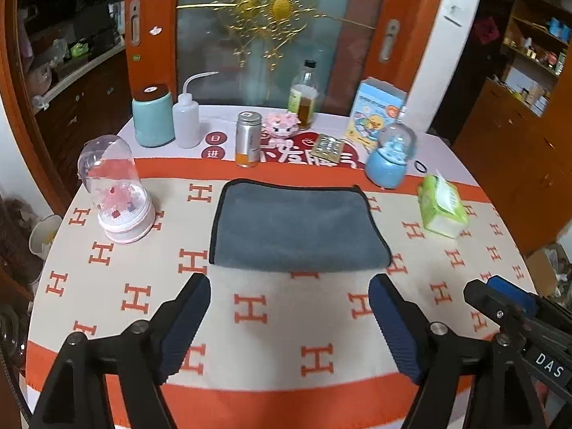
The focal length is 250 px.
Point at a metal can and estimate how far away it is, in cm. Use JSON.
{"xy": [248, 121], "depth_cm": 45.8}
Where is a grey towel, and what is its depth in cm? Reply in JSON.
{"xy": [266, 227], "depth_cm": 41.6}
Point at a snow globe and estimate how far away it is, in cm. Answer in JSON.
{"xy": [109, 176], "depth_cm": 28.4}
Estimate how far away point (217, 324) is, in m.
0.307
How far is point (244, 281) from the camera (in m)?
0.356
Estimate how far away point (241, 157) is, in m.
0.514
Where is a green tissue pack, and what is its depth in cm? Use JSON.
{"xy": [444, 216], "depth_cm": 45.3}
